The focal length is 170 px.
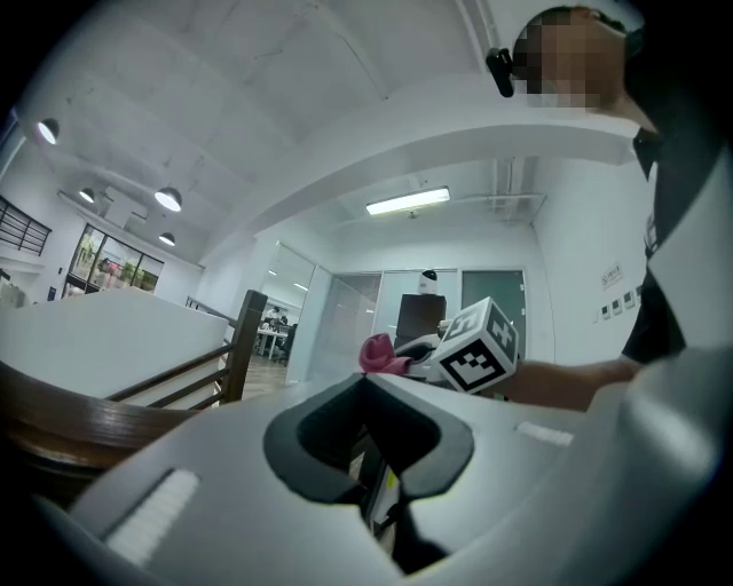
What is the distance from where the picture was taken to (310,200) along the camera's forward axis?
132.7 centimetres

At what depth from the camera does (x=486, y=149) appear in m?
0.64

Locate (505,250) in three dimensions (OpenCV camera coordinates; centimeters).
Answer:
(198.0, -60.1, 200.2)

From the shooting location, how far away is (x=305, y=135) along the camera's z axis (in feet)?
6.13

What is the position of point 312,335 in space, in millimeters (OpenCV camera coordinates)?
(-935, 779, 3025)

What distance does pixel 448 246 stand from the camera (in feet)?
8.00

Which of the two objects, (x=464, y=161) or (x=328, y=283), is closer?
(x=464, y=161)

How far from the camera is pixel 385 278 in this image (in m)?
2.79

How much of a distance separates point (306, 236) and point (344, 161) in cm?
203.7

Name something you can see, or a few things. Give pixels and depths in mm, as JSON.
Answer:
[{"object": "cloth", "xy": [383, 353], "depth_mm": 266}]

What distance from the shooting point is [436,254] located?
8.169 feet

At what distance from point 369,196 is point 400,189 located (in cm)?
52.7

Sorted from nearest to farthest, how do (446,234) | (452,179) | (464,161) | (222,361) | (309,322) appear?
(464,161) < (222,361) < (452,179) < (446,234) < (309,322)

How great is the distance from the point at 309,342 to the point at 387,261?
197.5 cm

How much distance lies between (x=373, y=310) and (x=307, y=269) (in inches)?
58.10

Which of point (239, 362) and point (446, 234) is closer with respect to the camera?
point (239, 362)

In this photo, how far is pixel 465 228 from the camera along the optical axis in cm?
238.1

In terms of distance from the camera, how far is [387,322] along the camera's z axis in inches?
99.93
